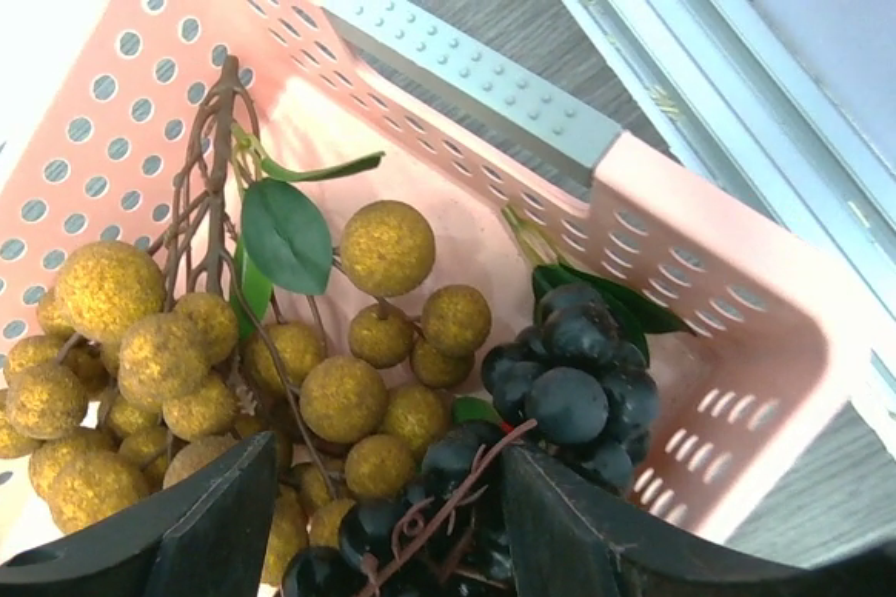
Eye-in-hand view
left/right shift for the pink basket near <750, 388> (metres; count left as positive):
-0.086
camera range to the yellow fruit near <388, 239> (metres):
0.163
the green leaf near <285, 230> lateral position vs fingertips (metres; use signs: + is left):
0.031
